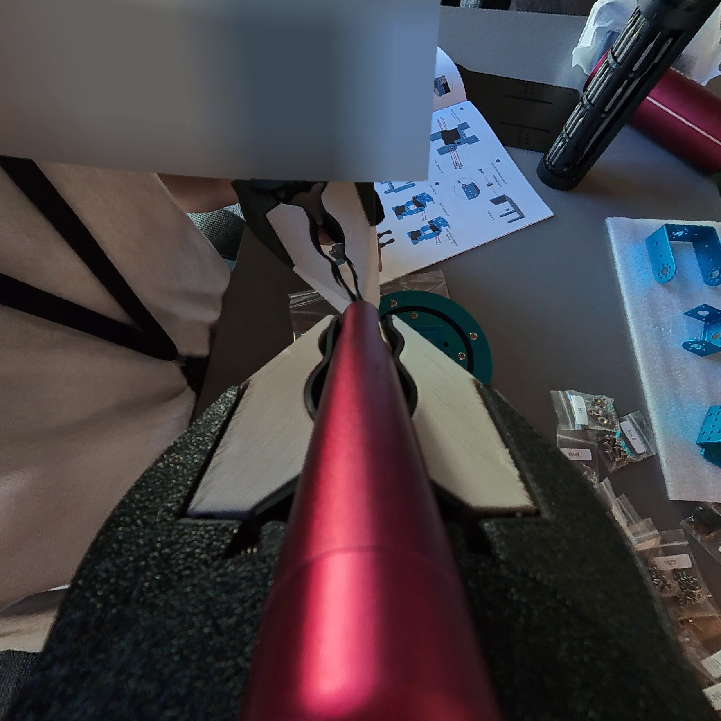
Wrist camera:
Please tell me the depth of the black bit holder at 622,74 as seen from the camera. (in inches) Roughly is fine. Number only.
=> 11
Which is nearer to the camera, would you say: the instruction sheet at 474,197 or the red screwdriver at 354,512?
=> red screwdriver
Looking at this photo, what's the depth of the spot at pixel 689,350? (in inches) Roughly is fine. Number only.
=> 13
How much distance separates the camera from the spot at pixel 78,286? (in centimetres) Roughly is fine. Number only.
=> 21
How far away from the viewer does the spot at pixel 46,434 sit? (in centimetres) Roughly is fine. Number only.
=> 19
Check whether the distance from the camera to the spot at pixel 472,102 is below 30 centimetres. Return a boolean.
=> false
